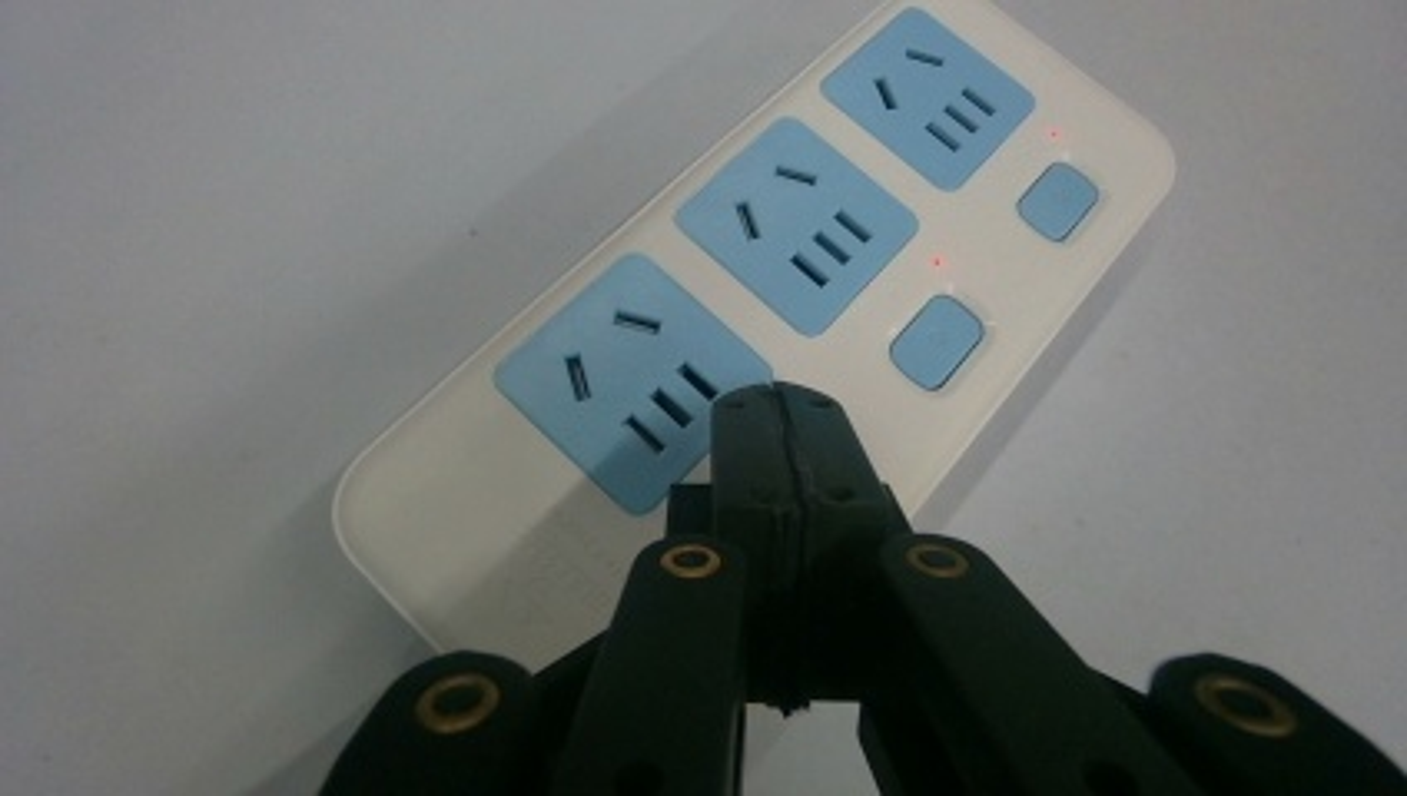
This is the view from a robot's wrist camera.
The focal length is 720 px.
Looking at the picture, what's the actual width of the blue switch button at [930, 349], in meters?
0.011 m
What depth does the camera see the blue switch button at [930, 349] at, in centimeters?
12.7 cm
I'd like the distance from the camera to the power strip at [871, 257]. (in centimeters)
13.1 cm
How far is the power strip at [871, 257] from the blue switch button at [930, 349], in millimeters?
20 mm
